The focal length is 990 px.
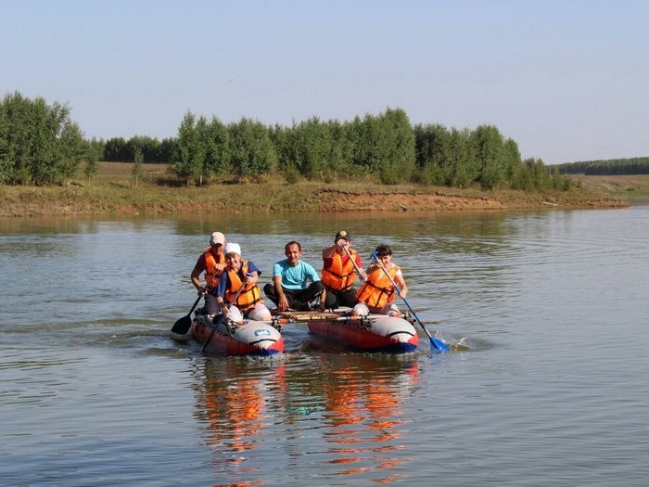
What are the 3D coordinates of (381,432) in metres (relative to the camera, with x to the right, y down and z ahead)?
(0.63, 2.11, 11.00)

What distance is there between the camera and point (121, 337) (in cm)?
1900

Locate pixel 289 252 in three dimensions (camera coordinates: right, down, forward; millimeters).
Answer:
(-625, 167, 17806)

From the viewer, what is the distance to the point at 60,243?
43023 mm

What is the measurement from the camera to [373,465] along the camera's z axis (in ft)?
31.6

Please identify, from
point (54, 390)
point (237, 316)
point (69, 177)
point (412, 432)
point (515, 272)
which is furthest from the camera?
point (69, 177)

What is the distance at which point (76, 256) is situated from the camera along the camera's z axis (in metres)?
36.7

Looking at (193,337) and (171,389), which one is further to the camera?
(193,337)

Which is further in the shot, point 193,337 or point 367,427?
point 193,337

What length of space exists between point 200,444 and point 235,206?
226ft

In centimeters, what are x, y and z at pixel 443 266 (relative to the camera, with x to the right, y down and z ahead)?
(389, 76, 3223)

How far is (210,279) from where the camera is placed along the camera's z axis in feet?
58.5

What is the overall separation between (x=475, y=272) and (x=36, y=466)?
22.1 meters

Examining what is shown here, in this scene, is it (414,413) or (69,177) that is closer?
(414,413)

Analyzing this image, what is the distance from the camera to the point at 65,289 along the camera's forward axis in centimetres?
2679

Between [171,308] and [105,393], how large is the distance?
10.1m

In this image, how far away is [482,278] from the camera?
28.5 m

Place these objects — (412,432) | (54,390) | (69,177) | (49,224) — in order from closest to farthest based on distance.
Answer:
(412,432) < (54,390) < (49,224) < (69,177)

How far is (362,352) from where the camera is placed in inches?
647

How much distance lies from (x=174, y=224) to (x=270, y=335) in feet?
147

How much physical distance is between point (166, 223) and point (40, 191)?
1462 centimetres

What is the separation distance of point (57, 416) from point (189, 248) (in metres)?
29.0

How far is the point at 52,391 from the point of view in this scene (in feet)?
44.2
